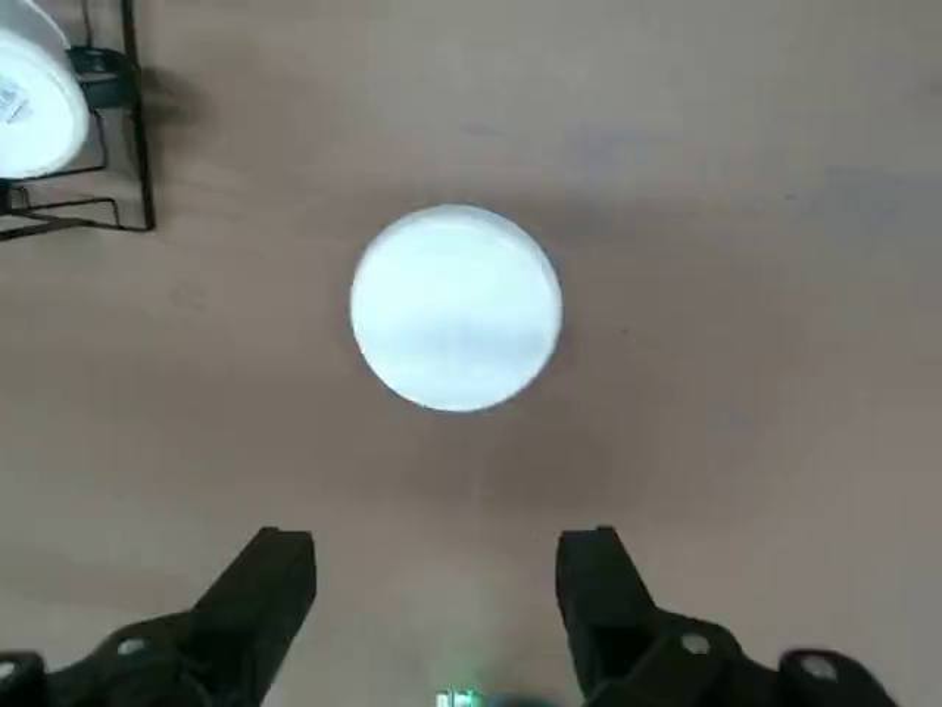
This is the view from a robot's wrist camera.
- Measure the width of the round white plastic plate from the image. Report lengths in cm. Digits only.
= 17
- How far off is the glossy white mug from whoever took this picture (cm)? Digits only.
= 33
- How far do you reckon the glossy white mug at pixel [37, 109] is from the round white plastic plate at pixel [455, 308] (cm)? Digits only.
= 30
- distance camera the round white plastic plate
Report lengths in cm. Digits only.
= 47
